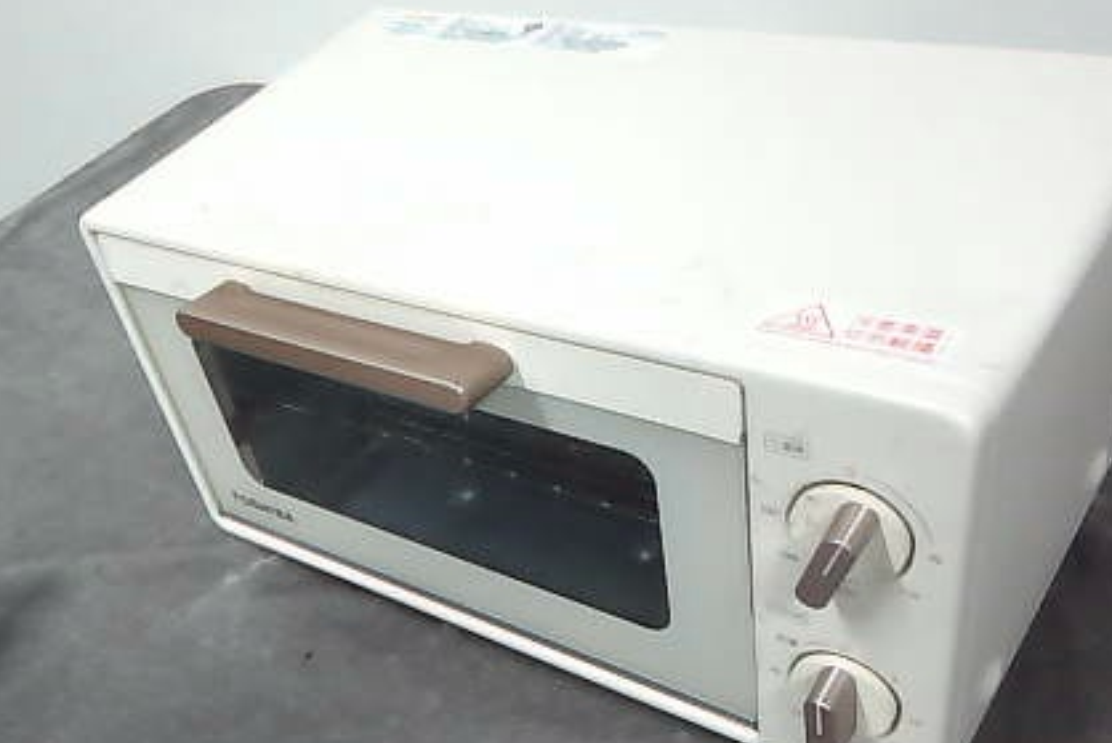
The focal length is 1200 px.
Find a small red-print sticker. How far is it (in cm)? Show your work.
Location: (892, 336)
Edge pixels: (778, 314), (942, 346)
Size in the image = √((942 − 778)² + (346 − 314)²) = 167 px
True size ≈ 4.5 cm
Distance = focal length × true size / size in the image = 1200 × 4.5 / 167 = 32.3 cm
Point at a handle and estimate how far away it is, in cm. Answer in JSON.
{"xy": [442, 376], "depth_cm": 38.1}
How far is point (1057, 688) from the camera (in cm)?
47.4
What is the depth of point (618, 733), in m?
0.499
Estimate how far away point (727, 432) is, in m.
0.353
